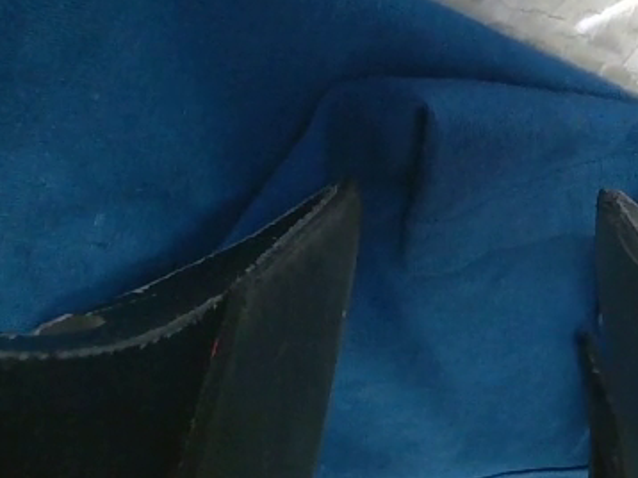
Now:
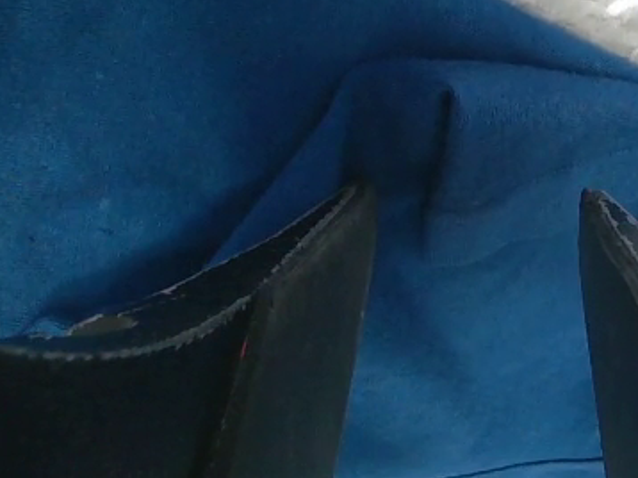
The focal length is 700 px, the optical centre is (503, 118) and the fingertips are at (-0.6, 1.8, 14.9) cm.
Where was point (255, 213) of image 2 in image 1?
[244, 224]
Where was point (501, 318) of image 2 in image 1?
[482, 327]
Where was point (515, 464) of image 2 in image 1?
[501, 473]
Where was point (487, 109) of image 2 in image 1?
[461, 124]
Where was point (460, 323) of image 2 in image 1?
[442, 332]
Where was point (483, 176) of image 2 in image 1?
[460, 188]
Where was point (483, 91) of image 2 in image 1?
[457, 107]
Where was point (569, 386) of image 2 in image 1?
[551, 396]
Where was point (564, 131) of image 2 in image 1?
[535, 144]
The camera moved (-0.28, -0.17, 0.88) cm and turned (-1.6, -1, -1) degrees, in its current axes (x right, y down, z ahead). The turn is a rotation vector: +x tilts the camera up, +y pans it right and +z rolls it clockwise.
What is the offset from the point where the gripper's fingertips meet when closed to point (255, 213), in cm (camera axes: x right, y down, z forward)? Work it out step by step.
Match in image 1: (244, 224)
Lens distortion: small
Corrected for the turn = (244, 224) rotated by (1.6, 1, 1) degrees = (257, 199)
Disparity in y = 199 - 213 = -14 px
Pixels from centre = 199 - 118 = 81 px
Depth = (focal length * move down - pixels from centre * move ahead) / disparity = (700 * (-0.17) - 81 * 0.88) / (-14) = (-119 - 71.28) / (-14) = -190.28 / (-14) = 13.6 cm
Right of the camera = (x - centre x) * depth / focal length = (255 - 503) * 13.6 / 700 = -4.8 cm
Down from the camera = (y - centre y) * depth / focal length = (213 - 118) * 13.6 / 700 = 1.8 cm
From the fingertips = (right, down, depth) - fingertips = (-4.8, 1.8, 13.6) - (-0.6, 1.8, 14.9) = (-4.2, 0.0, -1.3) cm
Is that point where the fingertips would close? maybe
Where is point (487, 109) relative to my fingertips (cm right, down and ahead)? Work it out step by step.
Match in image 1: (461, 124)
Lens distortion: small, but the parallax is too slight for a reliable depth
Estimated depth ~ 14.5 cm
Right of the camera = (x - centre x) * depth / focal length = (487 - 503) * 14.5 / 700 = -0.3 cm
Down from the camera = (y - centre y) * depth / focal length = (109 - 118) * 14.5 / 700 = -0.2 cm
From the fingertips = (right, down, depth) - fingertips = (-0.3, -0.2, 14.5) - (-0.6, 1.8, 14.9) = (0.3, -2.0, -0.4) cm
Is that point where the fingertips would close? maybe
